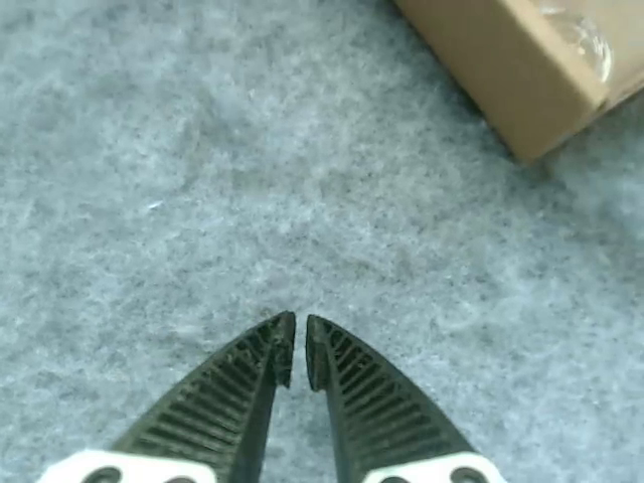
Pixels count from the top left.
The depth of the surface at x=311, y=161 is 6 inches.
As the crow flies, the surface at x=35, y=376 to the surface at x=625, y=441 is 7 inches.
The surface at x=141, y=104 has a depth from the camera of 6 inches.
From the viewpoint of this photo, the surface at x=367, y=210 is 6 inches away.
